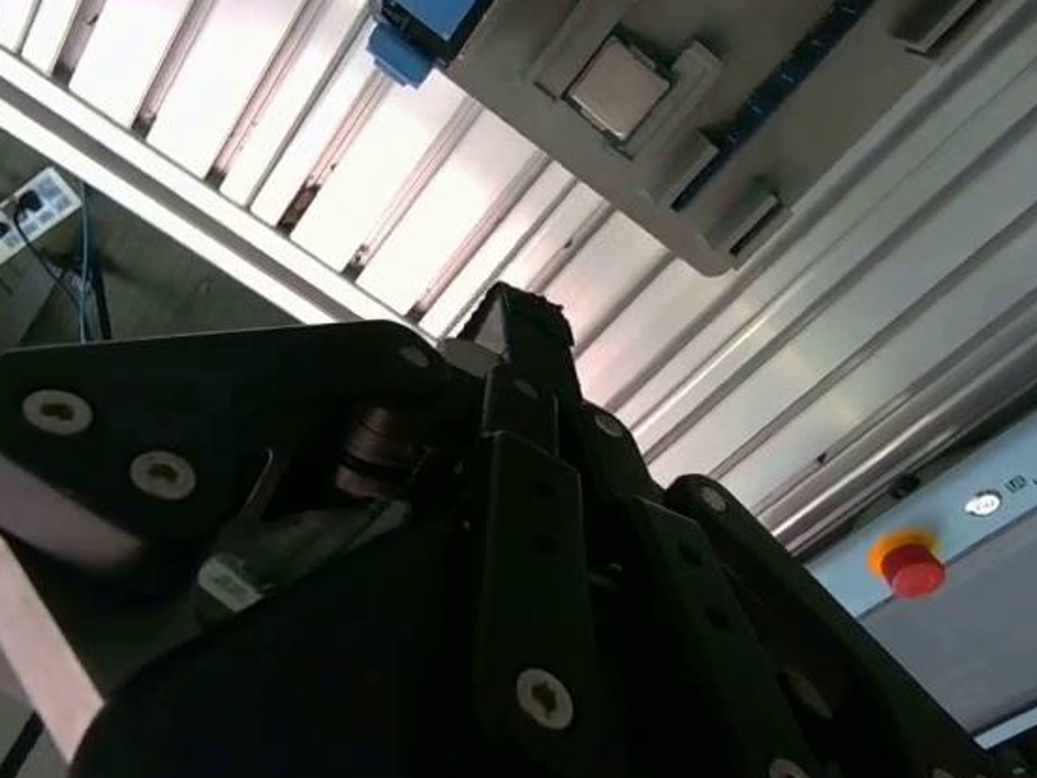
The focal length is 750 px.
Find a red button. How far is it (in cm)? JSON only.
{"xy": [912, 570], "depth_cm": 39.2}
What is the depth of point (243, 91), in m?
0.34
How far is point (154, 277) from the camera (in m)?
1.31
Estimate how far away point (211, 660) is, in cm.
6.1
